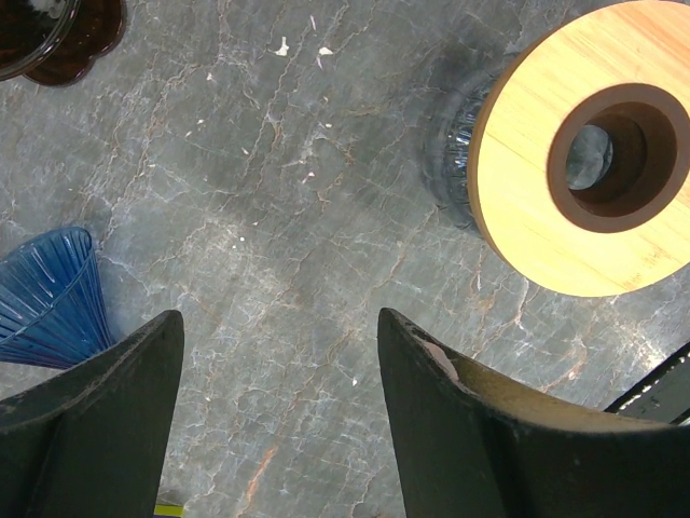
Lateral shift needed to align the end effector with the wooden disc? Right 13.9 centimetres
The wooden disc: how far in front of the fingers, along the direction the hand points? 9.1 centimetres
